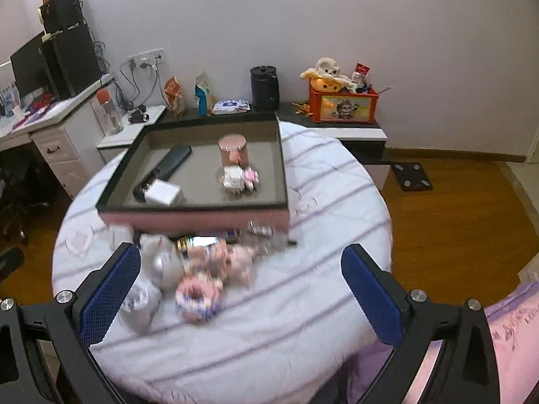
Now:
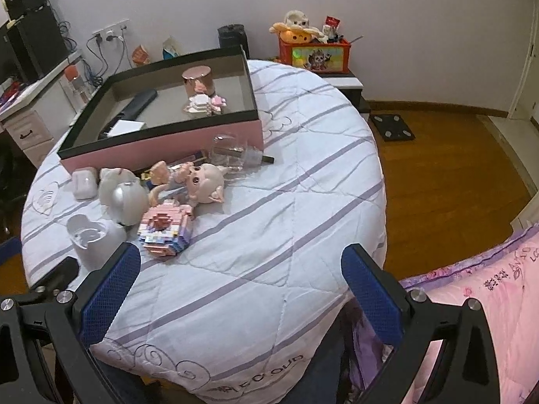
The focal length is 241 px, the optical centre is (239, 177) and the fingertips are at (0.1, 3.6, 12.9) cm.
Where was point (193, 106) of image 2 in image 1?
[227, 179]
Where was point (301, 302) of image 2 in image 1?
[303, 367]
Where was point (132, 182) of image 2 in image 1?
[170, 254]
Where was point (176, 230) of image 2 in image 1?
[208, 303]
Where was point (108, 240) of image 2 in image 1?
[148, 304]
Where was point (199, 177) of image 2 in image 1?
[232, 260]
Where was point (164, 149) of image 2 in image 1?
[200, 225]
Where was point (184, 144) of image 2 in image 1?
[218, 223]
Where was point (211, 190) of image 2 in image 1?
[240, 271]
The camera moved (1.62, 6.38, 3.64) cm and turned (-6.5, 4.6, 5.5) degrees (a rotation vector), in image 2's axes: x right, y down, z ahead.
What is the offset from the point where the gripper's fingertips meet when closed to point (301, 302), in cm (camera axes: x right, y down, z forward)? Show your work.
Same point in image 1: (303, 367)
Lens distortion: too large to triangulate
Depth: about 17.0 cm
Right of the camera: about 5.0 cm
Down from the camera: about 10.0 cm
Offset = (right, down, depth) - fingertips = (5.0, 10.0, 17.0) - (0.1, 3.6, 12.9) = (4.9, 6.4, 4.1) cm
Between the fingers? no
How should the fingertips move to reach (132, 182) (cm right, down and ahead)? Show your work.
Same point in image 1: (170, 254)
Lens distortion: too large to triangulate
Depth: about 23.3 cm
Right of the camera: about -11.1 cm
Down from the camera: about 0.5 cm
Offset = (right, down, depth) - fingertips = (-11.1, 0.5, 23.3) - (0.1, 3.6, 12.9) = (-11.2, -3.1, 10.4) cm
Between the fingers? no
